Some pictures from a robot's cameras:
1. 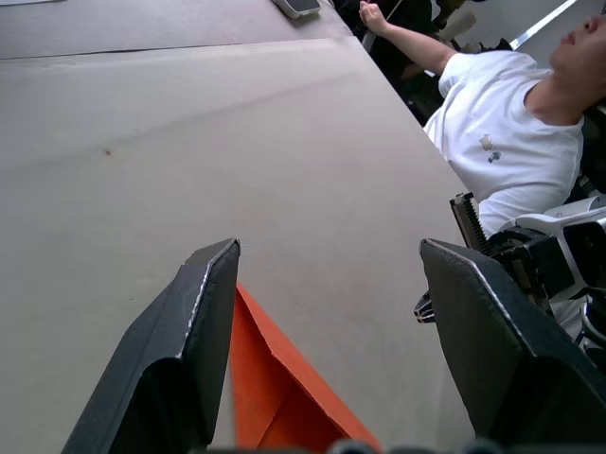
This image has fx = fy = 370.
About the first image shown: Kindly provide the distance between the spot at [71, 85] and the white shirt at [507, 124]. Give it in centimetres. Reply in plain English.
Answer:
That's roughly 86.5 cm.
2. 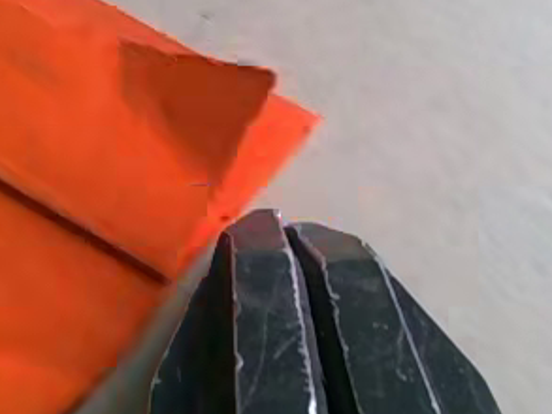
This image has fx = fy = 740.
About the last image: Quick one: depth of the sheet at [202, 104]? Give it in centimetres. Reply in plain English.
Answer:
It's 11.6 cm away.
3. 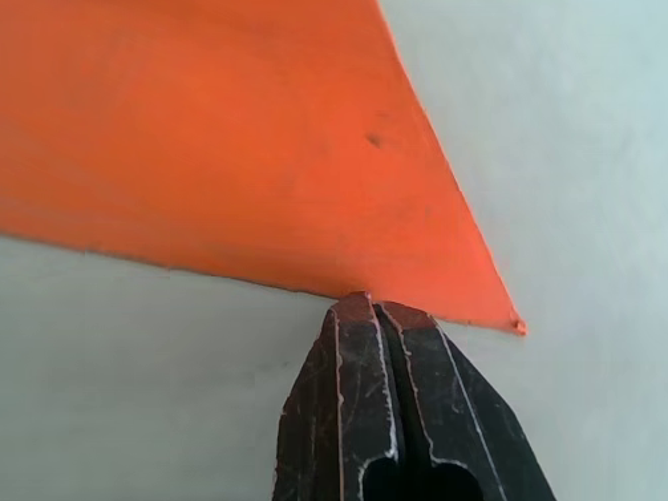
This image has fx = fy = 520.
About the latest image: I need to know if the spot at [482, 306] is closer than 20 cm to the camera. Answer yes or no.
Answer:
yes
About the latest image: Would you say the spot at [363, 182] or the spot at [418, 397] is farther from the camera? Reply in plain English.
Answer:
The spot at [363, 182] is farther.
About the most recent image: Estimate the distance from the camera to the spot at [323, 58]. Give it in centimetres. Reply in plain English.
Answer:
About 11.5 cm from the camera.
